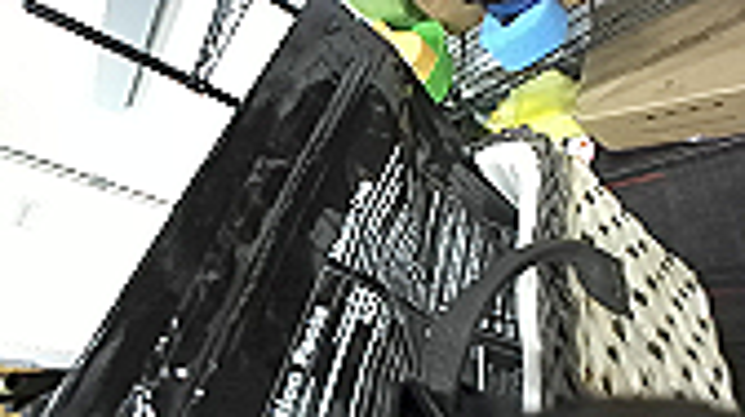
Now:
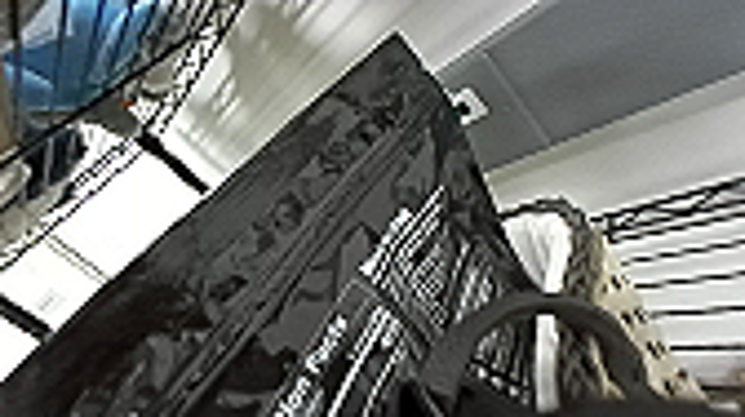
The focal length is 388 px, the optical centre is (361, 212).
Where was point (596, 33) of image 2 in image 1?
out of view
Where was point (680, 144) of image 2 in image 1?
out of view
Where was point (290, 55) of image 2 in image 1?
out of view
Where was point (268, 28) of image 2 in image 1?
out of view
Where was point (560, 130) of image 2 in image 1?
out of view
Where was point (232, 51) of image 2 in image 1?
out of view
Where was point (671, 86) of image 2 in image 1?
out of view
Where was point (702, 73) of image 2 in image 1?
out of view
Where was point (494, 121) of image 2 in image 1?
out of view
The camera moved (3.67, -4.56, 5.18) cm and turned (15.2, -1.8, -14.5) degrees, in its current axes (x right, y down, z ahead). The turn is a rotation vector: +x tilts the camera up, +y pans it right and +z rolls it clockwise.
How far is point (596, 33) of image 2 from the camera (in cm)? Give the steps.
Same point in image 1: out of view, so can't triangulate
Estimated depth ≈ 30.2 cm
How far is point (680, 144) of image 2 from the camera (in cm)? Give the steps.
Same point in image 1: out of view, so can't triangulate
Estimated depth ≈ 37.3 cm
